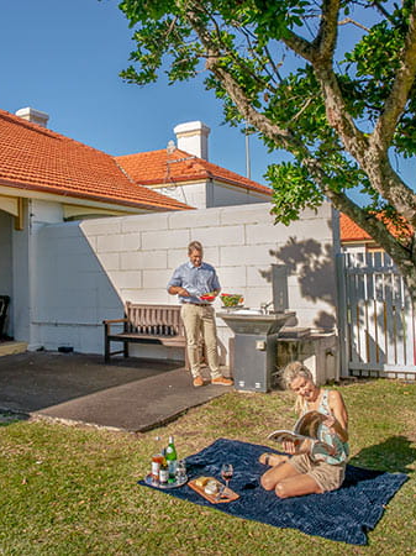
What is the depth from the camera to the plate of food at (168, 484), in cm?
364.8
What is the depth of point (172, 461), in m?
3.71
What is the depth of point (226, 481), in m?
3.67
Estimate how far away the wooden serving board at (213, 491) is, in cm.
343.9
